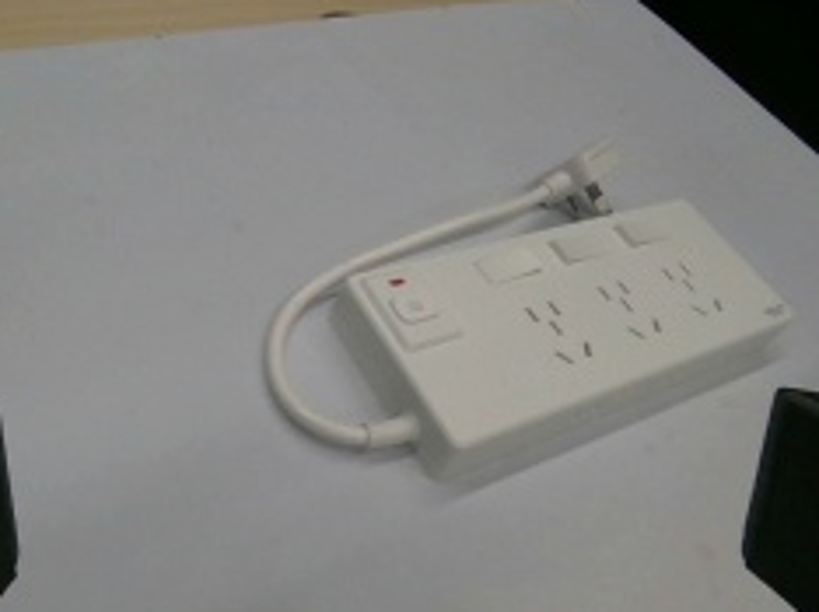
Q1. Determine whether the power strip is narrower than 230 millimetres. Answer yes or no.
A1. yes

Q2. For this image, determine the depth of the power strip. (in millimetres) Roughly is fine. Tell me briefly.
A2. Depth: 311 millimetres.

